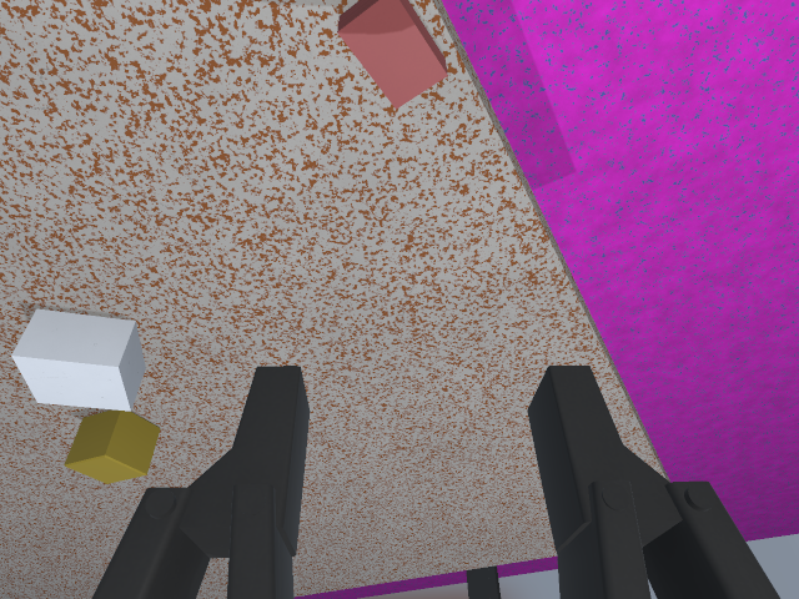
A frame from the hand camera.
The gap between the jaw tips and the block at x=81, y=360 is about 26 centimeters.
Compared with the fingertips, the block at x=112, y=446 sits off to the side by 21 centimeters left.
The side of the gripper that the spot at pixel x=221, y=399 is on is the left.
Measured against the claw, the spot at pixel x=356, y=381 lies left.
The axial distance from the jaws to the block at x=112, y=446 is 11 centimeters.
